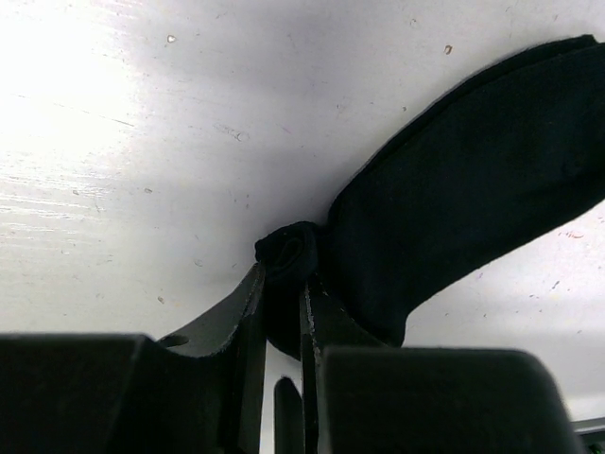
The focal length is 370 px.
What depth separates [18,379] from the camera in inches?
1.24

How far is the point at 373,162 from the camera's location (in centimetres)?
14.0

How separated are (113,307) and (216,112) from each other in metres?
0.091

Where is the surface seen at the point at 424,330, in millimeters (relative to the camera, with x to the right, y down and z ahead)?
(72, 59, 214)

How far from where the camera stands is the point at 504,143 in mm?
144

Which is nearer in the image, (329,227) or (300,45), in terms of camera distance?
(300,45)

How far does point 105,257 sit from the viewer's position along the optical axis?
136 mm

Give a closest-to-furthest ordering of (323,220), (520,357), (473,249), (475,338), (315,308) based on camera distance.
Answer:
(520,357)
(315,308)
(323,220)
(473,249)
(475,338)

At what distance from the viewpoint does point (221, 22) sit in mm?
103

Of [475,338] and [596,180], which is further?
[475,338]

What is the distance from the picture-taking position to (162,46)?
10.2cm

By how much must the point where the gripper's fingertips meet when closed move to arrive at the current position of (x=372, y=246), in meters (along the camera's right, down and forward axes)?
(0.037, -0.010, 0.012)

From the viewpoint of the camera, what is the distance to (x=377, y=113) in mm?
130

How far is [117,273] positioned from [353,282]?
0.316 feet

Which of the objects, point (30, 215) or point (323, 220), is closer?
point (30, 215)

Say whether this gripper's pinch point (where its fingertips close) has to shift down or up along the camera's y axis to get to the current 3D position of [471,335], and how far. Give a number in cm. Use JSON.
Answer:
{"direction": "down", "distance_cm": 4.9}

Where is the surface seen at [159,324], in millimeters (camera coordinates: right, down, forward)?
(-62, 42, 161)

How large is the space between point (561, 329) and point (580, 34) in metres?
0.203

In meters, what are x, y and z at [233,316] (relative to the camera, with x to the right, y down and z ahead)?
(-0.016, 0.021, 0.090)

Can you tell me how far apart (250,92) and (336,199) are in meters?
0.053

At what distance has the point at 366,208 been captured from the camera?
15.0 centimetres

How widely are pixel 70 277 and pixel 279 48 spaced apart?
111 millimetres

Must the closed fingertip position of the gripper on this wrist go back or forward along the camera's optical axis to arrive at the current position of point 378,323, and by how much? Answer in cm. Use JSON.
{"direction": "forward", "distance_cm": 2.9}

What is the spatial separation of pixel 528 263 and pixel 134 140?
0.667 feet

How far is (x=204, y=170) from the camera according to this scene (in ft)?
0.415

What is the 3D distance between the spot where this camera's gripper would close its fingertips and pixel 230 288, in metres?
0.028

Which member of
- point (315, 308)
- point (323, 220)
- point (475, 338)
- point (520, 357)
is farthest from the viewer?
point (475, 338)
